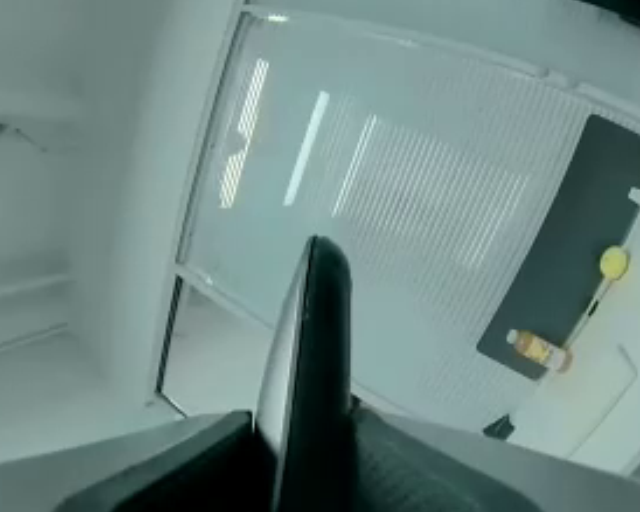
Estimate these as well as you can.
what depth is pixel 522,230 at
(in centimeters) About 99.9 cm.
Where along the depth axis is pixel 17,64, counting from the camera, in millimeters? Roughly 1582 mm from the viewpoint.
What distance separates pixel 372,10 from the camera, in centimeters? 109.5 cm from the camera.
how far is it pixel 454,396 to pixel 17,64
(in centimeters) Around 289.8 cm, point to point.
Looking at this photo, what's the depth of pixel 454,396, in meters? Its depth is about 1.177 m.
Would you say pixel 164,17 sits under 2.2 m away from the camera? yes
